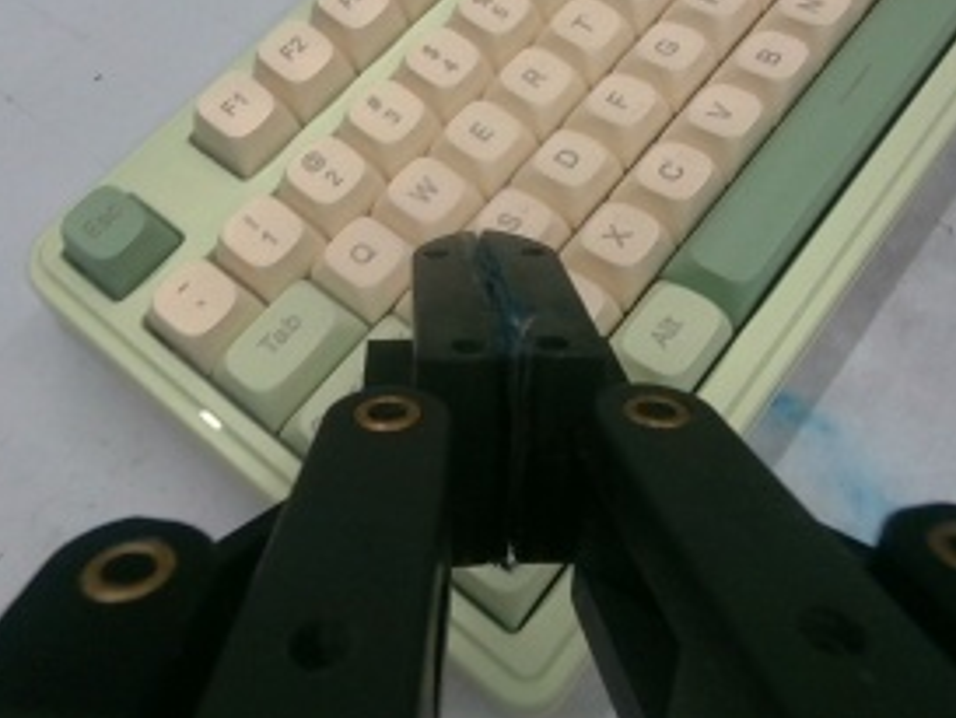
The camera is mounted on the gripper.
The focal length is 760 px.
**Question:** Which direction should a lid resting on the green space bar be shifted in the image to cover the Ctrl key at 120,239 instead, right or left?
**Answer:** left

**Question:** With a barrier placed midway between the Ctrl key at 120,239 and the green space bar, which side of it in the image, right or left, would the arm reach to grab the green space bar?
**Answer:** right

